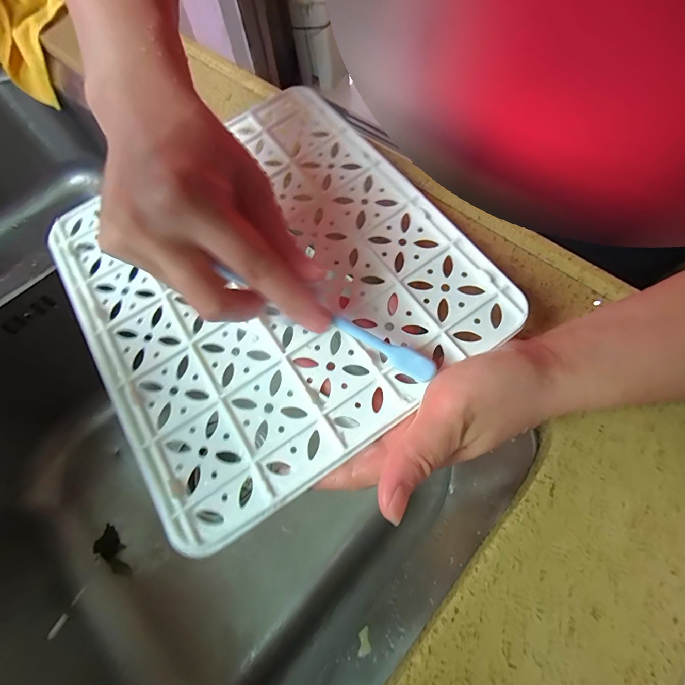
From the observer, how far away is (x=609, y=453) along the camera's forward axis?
0.619 ft

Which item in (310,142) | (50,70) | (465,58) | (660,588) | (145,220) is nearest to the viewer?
(145,220)

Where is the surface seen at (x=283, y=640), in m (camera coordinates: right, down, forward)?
(-0.050, 0.250, 0.305)

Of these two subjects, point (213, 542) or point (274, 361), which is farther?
point (274, 361)

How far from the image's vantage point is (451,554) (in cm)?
19.2

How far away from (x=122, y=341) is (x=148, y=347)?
17mm

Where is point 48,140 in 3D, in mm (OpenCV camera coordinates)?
(-395, -271, 492)

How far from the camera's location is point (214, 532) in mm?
169

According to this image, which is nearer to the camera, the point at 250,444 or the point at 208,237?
the point at 208,237

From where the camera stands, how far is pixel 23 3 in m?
0.418

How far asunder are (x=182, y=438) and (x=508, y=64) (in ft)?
1.453

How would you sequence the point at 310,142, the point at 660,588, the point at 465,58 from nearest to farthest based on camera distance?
the point at 660,588
the point at 310,142
the point at 465,58

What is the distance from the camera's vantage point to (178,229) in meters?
0.141

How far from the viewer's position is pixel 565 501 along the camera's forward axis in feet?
0.590

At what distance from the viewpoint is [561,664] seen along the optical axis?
154 mm

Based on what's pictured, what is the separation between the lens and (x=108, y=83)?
16.5 centimetres

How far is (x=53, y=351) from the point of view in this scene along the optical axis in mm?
348

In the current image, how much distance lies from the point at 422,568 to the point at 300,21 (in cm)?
179.3

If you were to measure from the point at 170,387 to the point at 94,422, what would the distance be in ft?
0.898

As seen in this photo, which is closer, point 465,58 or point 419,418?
point 419,418

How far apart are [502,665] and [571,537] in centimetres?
6.4

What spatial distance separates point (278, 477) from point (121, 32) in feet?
0.706

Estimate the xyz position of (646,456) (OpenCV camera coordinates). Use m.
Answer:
(0.157, 0.059, 0.187)
